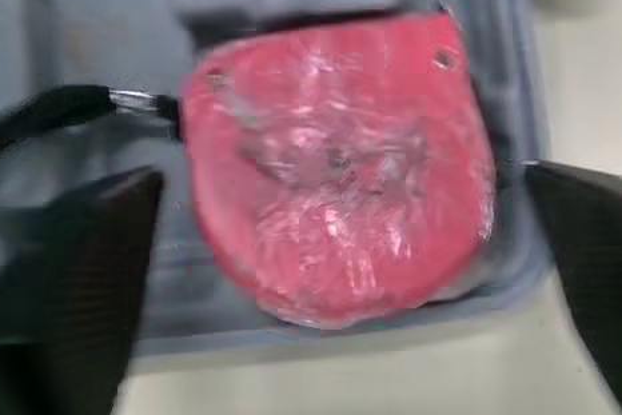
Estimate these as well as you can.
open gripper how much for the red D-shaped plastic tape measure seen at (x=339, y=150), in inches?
roughly 2.2 in
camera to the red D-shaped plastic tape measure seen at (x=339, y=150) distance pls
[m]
Looks like 0.097 m.
